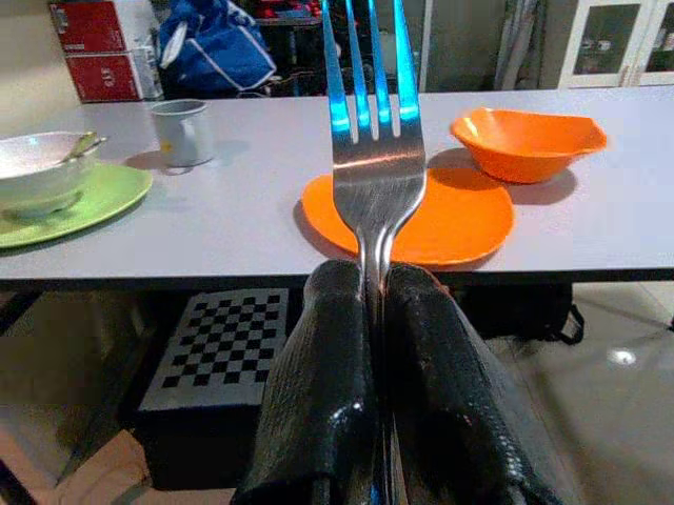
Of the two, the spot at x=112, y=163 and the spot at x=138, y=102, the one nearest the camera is the spot at x=112, y=163.
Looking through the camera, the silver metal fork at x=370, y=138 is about 11.8 cm away.
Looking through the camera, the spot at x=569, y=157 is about 44.1 cm away.
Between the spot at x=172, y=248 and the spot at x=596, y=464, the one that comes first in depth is the spot at x=172, y=248.
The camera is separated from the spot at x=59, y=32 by 93.5 cm.
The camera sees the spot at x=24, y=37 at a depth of 85.9 cm.
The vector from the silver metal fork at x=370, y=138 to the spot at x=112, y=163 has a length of 61.5 cm.
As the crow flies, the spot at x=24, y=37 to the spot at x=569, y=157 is 102.5 cm.
